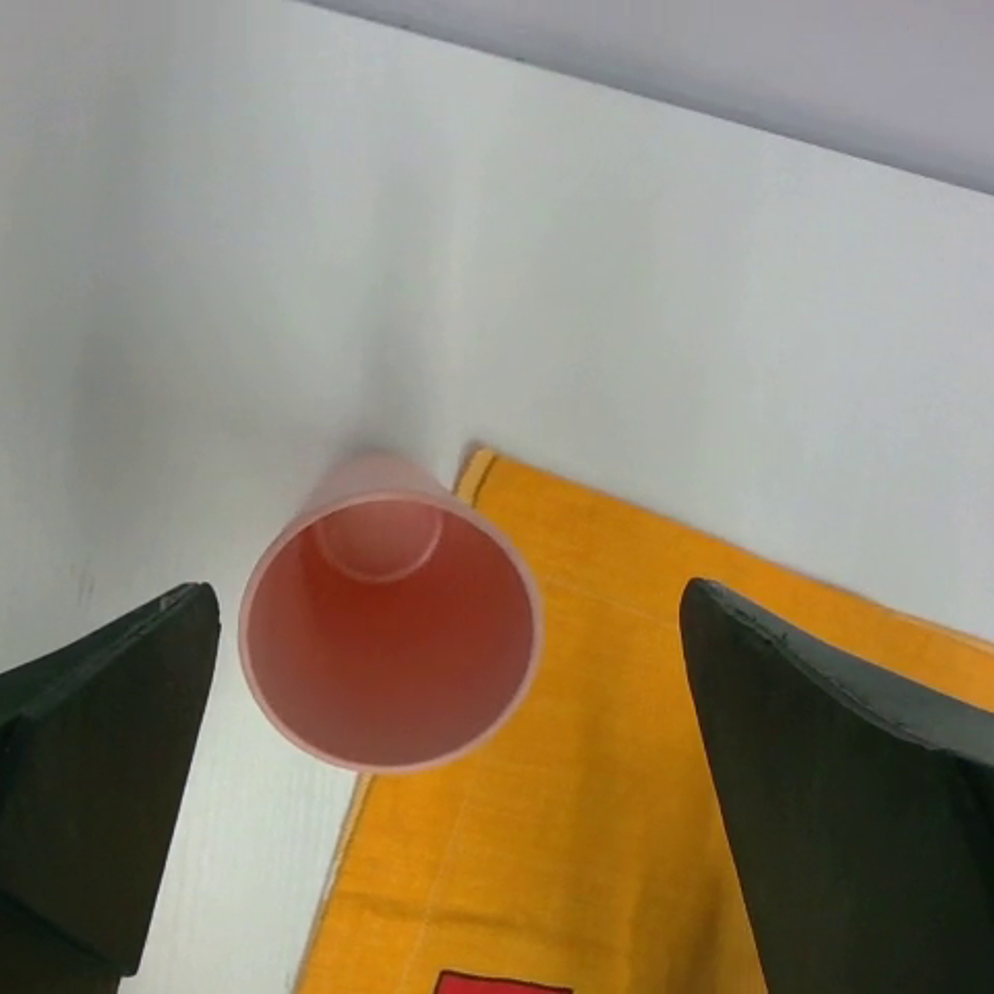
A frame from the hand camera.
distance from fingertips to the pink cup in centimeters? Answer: Roughly 20 cm.
